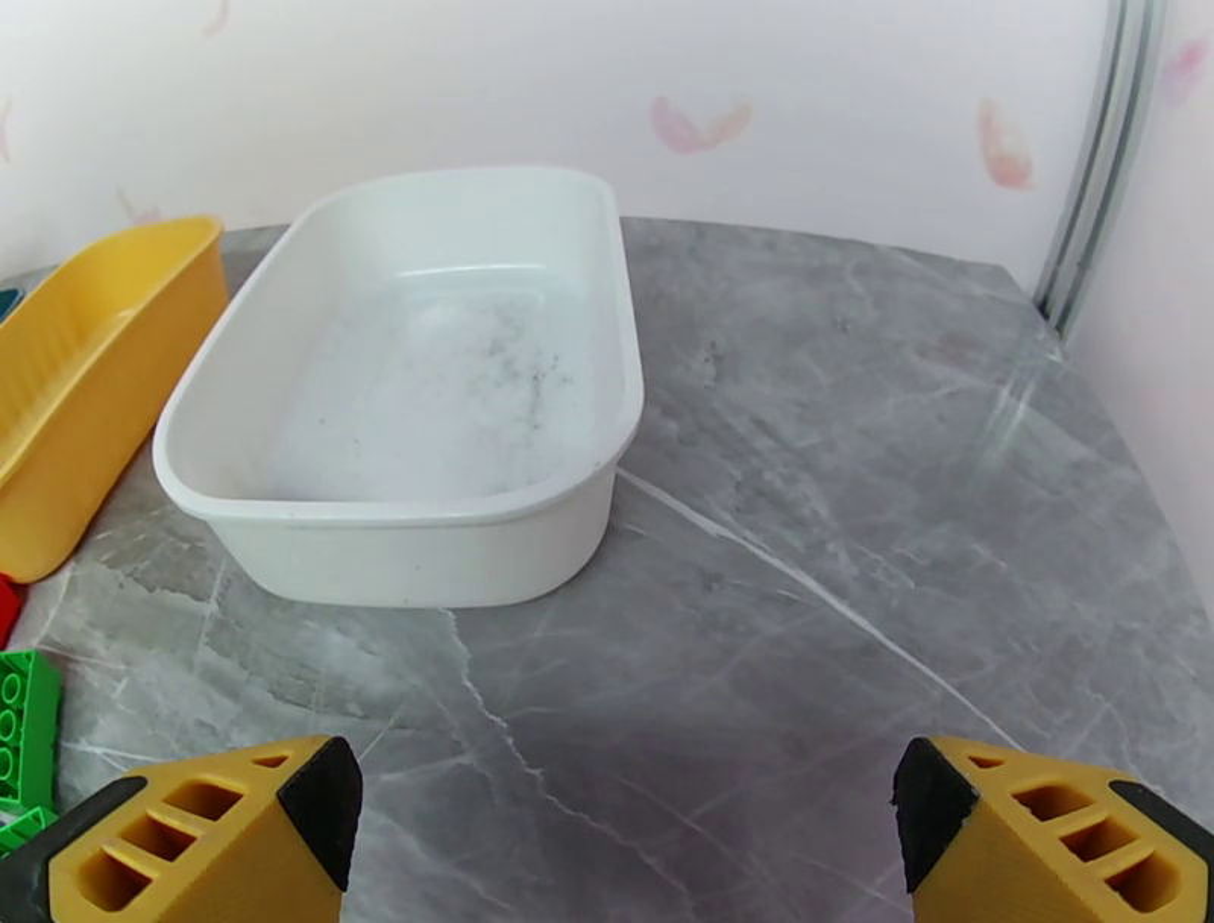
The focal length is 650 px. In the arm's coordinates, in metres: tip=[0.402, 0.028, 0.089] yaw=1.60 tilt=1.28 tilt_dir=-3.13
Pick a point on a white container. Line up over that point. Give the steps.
White container: at (402, 421)
Where the gripper would land: (618, 868)
Offset right in the picture ≈ -0.093 m
Offset up in the picture ≈ 0.174 m
Picture right, in the arm's axes = (cos(yaw), sin(yaw)) = (cos(1.60), sin(1.60)) = (-0.029, 1.000)
Picture up, in the arm's axes = (-sin(yaw), cos(yaw)) = (-1.000, -0.029)
Move = offset right · picture right + offset up · picture up = -0.093 · (-0.029, 1.000) + 0.174 · (-1.000, -0.029) = (-0.171, -0.098) m
Target = tip + move = (0.402, 0.028) + (-0.171, -0.098) = (0.231, -0.070) m
Distance to move = √((-0.171)² + (-0.098)²) = 0.197 m
Lined up to begin with (within 0.02 m)? 0.197 ≥ 0.02, so no
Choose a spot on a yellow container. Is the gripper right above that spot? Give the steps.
Yellow container: at (111, 383)
Where the gripper would land: (618, 868)
Offset right in the picture ≈ -0.230 m
Offset up in the picture ≈ 0.148 m
Picture right, in the arm's axes = (cos(yaw), sin(yaw)) = (cos(1.60), sin(1.60)) = (-0.029, 1.000)
Picture up, in the arm's axes = (-sin(yaw), cos(yaw)) = (-1.000, -0.029)
Move = offset right · picture right + offset up · picture up = -0.230 · (-0.029, 1.000) + 0.148 · (-1.000, -0.029) = (-0.141, -0.234) m
Target = tip + move = (0.402, 0.028) + (-0.141, -0.234) = (0.261, -0.206) m
Distance to move = √((-0.141)² + (-0.234)²) = 0.273 m
Lined up (within 0.02 m)? 0.273 ≥ 0.02, so no
